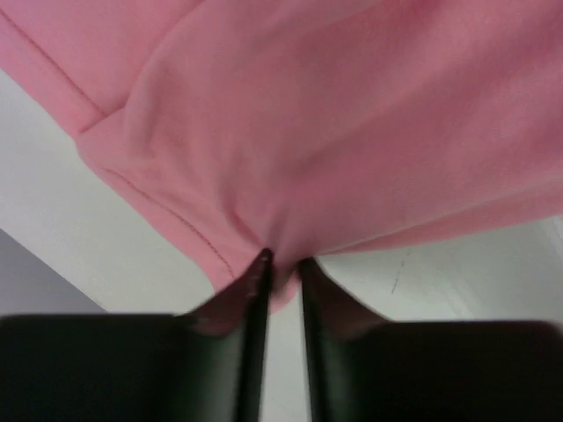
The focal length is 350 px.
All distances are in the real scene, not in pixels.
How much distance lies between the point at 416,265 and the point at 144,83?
4.69 inches

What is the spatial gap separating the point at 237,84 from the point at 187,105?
0.91 inches

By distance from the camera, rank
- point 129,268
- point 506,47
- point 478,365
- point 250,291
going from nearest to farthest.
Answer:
point 478,365
point 506,47
point 250,291
point 129,268

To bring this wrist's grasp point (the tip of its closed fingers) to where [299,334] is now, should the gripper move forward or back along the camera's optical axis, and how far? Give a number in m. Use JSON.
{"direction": "forward", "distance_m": 0.047}

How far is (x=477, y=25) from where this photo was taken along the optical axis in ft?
0.251

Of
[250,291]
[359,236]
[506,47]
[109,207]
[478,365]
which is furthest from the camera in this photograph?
[109,207]

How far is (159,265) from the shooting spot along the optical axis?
20.6 centimetres

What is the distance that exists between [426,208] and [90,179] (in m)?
0.161

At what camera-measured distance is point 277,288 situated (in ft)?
0.482

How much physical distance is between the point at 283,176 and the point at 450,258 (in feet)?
0.215

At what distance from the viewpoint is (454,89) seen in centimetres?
8.6

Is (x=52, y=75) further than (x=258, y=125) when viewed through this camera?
Yes

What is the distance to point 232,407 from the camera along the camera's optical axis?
6.7cm

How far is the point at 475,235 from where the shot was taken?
0.111 m

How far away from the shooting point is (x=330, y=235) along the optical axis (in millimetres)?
124

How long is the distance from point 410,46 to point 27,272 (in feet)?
1.207

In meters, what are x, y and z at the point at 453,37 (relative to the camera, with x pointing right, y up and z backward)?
(0.039, 0.041, -0.080)

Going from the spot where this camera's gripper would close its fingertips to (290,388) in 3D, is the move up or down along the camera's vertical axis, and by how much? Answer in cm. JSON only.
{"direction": "down", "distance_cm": 11.1}

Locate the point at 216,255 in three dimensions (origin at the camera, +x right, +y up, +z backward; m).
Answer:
(-0.035, -0.021, -0.171)

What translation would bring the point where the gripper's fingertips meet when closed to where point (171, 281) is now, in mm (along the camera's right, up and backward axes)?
(-69, -25, -64)

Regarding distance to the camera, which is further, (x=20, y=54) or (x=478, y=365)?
(x=20, y=54)

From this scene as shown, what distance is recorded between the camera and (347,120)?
10.3 centimetres

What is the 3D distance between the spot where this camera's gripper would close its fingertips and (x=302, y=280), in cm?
2.8

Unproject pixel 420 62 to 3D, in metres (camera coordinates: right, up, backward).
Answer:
(0.033, 0.037, -0.085)

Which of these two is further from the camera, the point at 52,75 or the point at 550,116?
the point at 52,75

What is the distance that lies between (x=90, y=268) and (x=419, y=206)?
0.238 meters

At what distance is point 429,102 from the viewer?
0.090 metres
